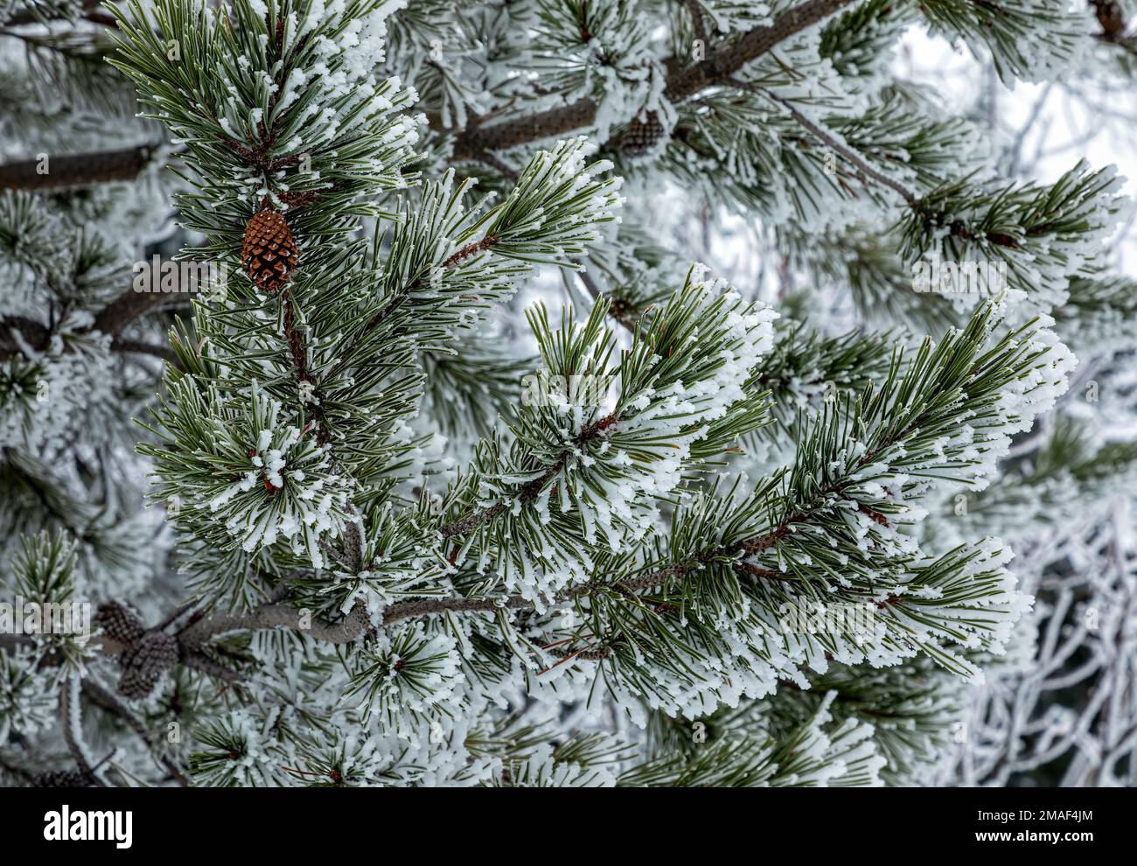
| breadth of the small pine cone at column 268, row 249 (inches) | 1.1 |
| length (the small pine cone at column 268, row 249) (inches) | 1.7 |
